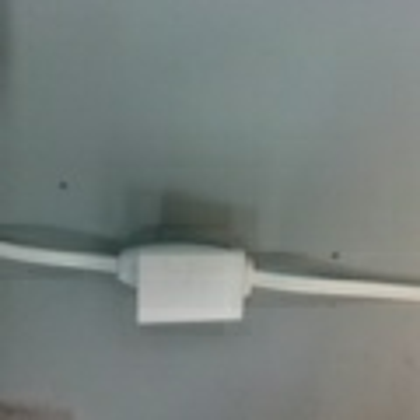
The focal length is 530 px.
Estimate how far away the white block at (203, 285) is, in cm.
21.2
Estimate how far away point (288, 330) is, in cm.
24.9
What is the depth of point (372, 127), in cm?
22.3
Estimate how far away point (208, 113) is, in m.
0.222
